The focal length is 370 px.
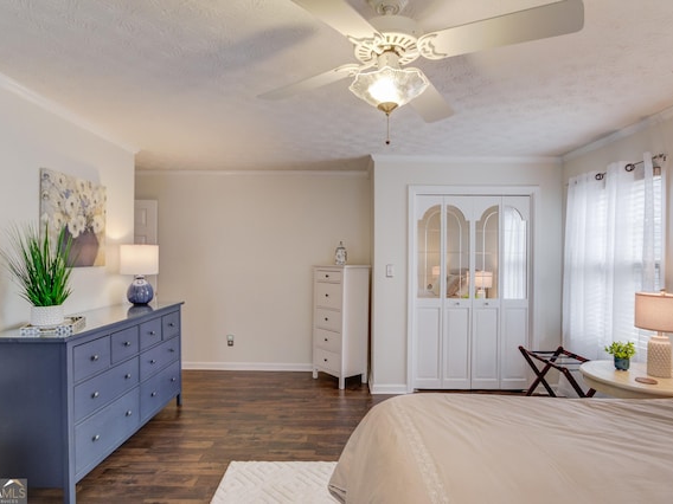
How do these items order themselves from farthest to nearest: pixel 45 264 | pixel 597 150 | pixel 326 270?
1. pixel 326 270
2. pixel 597 150
3. pixel 45 264

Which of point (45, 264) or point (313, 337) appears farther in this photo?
point (313, 337)

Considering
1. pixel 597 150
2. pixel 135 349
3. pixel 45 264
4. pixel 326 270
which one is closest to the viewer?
pixel 45 264

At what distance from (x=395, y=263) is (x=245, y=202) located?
6.63ft

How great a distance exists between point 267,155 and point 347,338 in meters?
2.12

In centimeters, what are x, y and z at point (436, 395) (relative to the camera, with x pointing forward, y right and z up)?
(183, 49, -71)

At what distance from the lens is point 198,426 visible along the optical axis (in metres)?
3.03

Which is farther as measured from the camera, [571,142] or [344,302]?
[344,302]

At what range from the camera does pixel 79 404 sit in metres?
2.07

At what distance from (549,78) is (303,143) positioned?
1.95 m

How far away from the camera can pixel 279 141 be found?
3.29 m

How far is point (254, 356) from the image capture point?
4.56m

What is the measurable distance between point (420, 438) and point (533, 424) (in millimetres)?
509

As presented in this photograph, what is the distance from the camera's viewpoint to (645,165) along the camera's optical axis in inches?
107

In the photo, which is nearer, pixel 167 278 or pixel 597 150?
pixel 597 150

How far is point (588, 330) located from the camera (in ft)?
10.8

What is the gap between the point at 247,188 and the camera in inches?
180

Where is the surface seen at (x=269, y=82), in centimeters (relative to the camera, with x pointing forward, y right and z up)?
(213, -39, 98)

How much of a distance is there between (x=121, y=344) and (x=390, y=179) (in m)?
2.77

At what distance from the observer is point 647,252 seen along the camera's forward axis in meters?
2.64

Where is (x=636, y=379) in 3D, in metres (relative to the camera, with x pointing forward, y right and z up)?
(2.32, 1.85, -0.79)

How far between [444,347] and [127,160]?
3.63 metres

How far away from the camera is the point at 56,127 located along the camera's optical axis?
2.56 meters
